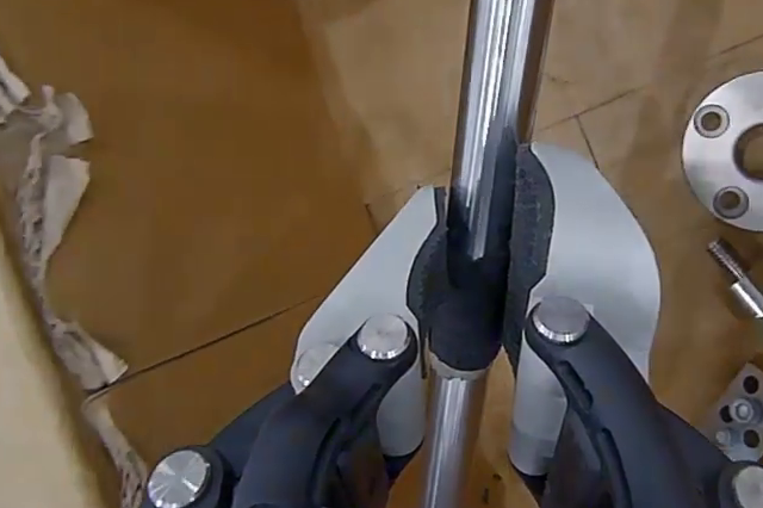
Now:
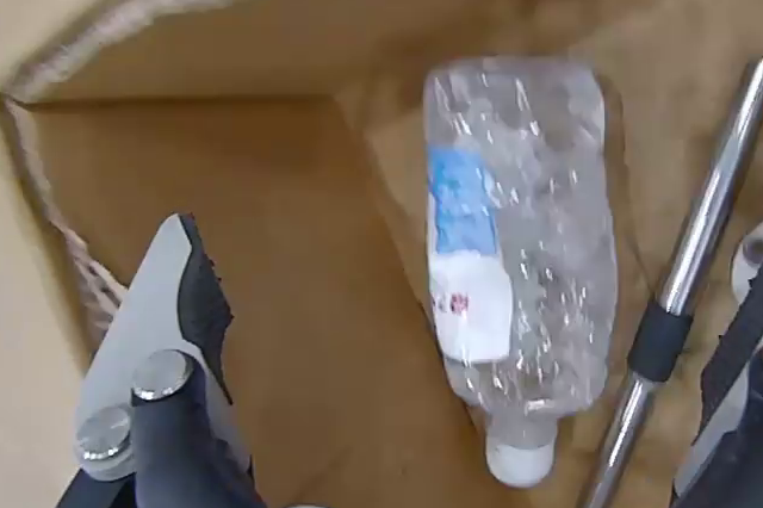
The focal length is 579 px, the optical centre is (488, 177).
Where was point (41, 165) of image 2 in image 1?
out of view
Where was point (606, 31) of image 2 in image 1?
out of view
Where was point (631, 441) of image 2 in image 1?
hidden
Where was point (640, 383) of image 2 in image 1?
hidden
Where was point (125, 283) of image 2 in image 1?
[23, 76]
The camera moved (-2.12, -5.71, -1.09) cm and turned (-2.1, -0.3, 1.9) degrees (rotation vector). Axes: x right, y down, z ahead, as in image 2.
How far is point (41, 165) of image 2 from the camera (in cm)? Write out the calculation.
Same point in image 1: out of view, so can't triangulate
Depth by eye ≈ 15.2 cm
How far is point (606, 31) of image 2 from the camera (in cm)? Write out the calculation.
Same point in image 1: out of view, so can't triangulate
Depth by eye ≈ 23.5 cm
